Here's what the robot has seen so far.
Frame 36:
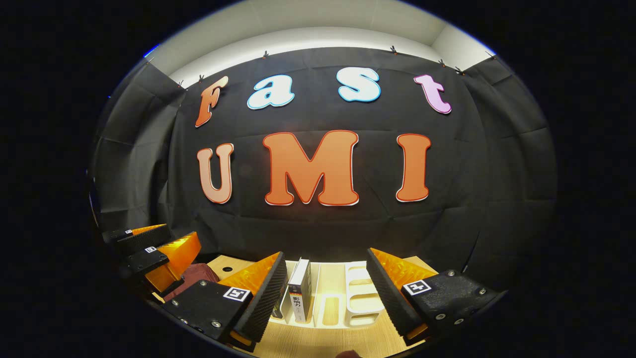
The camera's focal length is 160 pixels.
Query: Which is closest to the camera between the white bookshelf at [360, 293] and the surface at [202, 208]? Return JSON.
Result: {"result": "white bookshelf at [360, 293]"}
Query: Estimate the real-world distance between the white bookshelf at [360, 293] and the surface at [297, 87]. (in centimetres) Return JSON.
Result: {"result_cm": 86.9}
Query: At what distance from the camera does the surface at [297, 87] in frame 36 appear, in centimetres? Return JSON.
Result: {"result_cm": 58.3}
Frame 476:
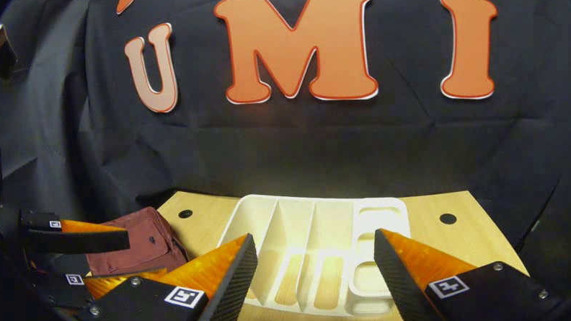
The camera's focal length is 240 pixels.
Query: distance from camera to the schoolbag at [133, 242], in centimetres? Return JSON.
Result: {"result_cm": 47.2}
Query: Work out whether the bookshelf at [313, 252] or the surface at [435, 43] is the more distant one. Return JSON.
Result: {"result": "bookshelf at [313, 252]"}
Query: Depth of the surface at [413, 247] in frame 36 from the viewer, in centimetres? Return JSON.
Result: {"result_cm": 62.4}
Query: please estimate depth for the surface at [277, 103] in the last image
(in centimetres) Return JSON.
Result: {"result_cm": 52.7}
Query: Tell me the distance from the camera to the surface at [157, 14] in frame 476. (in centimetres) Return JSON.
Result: {"result_cm": 46.2}
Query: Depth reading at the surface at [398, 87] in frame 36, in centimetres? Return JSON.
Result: {"result_cm": 54.0}
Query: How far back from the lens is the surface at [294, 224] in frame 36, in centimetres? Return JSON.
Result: {"result_cm": 61.8}
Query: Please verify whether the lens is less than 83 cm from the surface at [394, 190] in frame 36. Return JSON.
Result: {"result": true}
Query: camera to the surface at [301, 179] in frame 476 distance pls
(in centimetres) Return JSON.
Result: {"result_cm": 66.4}
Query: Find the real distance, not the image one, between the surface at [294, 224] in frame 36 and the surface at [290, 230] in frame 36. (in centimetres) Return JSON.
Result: {"result_cm": 4.1}
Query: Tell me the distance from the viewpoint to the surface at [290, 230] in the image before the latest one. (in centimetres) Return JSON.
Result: {"result_cm": 62.8}
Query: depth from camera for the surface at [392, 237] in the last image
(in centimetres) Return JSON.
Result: {"result_cm": 12.6}
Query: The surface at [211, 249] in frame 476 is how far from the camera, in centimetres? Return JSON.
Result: {"result_cm": 56.2}
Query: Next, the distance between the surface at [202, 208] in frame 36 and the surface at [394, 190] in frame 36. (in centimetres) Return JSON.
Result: {"result_cm": 92.0}
